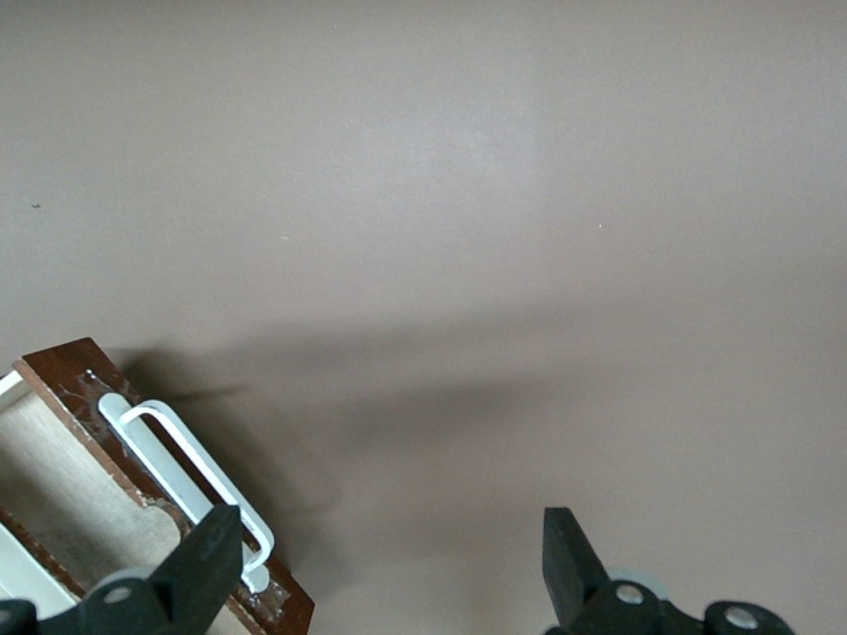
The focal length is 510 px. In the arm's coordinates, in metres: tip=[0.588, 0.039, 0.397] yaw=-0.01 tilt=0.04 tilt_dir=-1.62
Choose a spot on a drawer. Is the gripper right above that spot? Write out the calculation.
Drawer: at (78, 385)
Going straight down, the gripper lands at: (414, 295)
Offset right in the picture ≈ -0.278 m
Offset up in the picture ≈ -0.048 m
Picture right, in the arm's axes = (cos(yaw), sin(yaw)) = (cos(-0.01), sin(-0.01)) = (1.000, -0.010)
Picture up, in the arm's axes = (-sin(yaw), cos(yaw)) = (0.010, 1.000)
Move = offset right × picture right + offset up × picture up = -0.278 × (1.000, -0.010) + (-0.048) × (0.010, 1.000) = (-0.278, -0.045) m
New position = tip + move = (0.588, 0.039) + (-0.278, -0.045) = (0.310, -0.006) m
Distance to move = √((-0.278)² + (-0.045)²) = 0.282 m
Lined up (within 0.02 m)? 0.282 ≥ 0.02, so no
